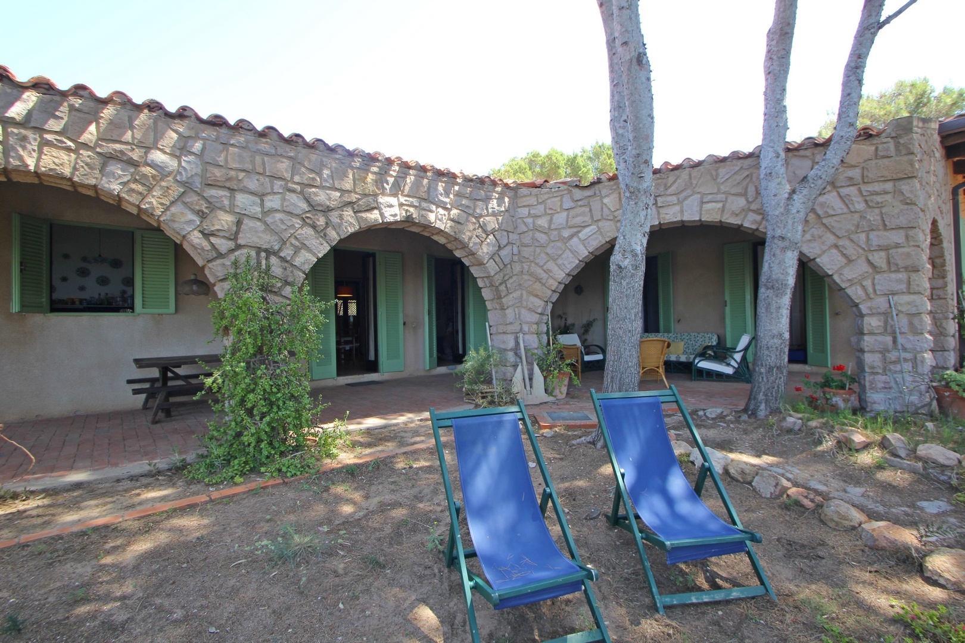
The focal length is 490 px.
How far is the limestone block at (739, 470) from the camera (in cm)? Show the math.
Edges: (725, 466), (755, 476)
True span ~ 22.6 cm
Apparent span = sqrt((755 - 725)**2 + (476 - 466)**2) = 32 px
Distance = focal length * true span / apparent span = 490 * 22.6 / 32 = 346.1 cm
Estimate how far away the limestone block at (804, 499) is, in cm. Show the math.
Edges: (788, 489), (820, 505)
True span ~ 23.0 cm
Apparent span = sqrt((820 - 788)**2 + (505 - 489)**2) = 36 px
Distance = focal length * true span / apparent span = 490 * 23.0 / 36 = 313.1 cm
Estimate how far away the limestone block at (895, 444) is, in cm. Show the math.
Edges: (885, 434), (907, 456)
True span ~ 24.6 cm
Apparent span = sqrt((907 - 885)**2 + (456 - 434)**2) = 31 px
Distance = focal length * true span / apparent span = 490 * 24.6 / 31 = 388.8 cm
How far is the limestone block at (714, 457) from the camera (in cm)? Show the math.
Edges: (691, 450), (730, 461)
True span ~ 30.9 cm
Apparent span = sqrt((730 - 691)**2 + (461 - 450)**2) = 41 px
Distance = focal length * true span / apparent span = 490 * 30.9 / 41 = 369.3 cm
